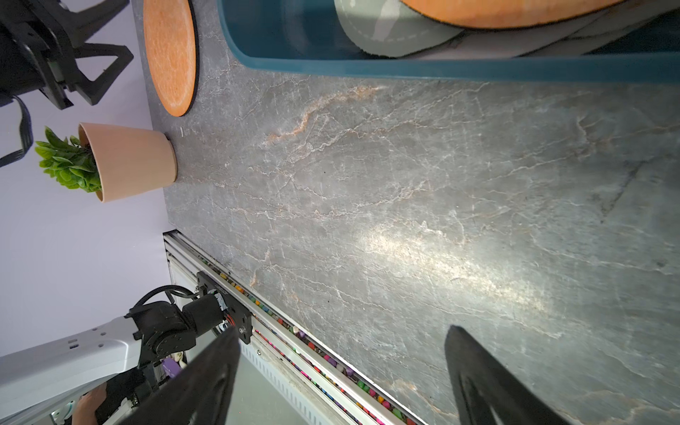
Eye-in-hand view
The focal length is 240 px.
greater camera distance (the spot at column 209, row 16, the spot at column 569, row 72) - The spot at column 209, row 16.
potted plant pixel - column 128, row 162
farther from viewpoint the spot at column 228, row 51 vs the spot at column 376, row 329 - The spot at column 228, row 51.
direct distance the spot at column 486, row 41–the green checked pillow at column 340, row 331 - Not found.
